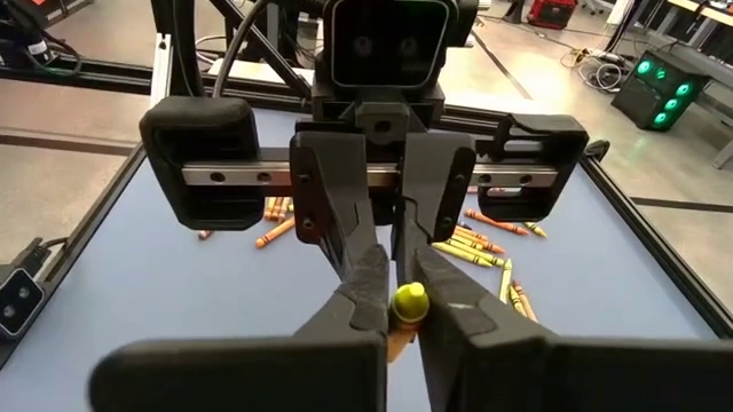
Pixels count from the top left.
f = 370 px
Check which of the spot at column 219, row 199 and the spot at column 126, row 101 is farther from the camera.

The spot at column 126, row 101 is more distant.

Check which of the spot at column 25, row 173 and the spot at column 538, row 34 is farther from the camera.

The spot at column 538, row 34 is more distant.

Check which of the spot at column 620, row 387 and the spot at column 68, row 204 is farther from the camera.

The spot at column 68, row 204 is more distant.

What's the distance from my viewpoint to the spot at column 72, row 165? Round it.

Depth: 5 ft.

